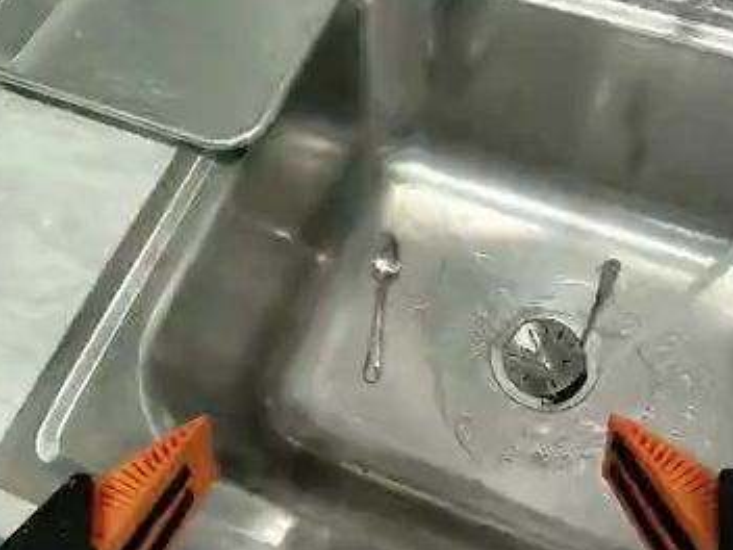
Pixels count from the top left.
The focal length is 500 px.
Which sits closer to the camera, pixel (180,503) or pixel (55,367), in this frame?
pixel (180,503)
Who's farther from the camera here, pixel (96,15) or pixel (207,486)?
pixel (96,15)
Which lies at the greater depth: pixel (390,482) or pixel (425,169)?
pixel (425,169)
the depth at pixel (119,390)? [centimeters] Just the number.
30.5
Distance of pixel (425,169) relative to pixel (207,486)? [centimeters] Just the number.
43.9
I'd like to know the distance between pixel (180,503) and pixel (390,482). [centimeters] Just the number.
33.5
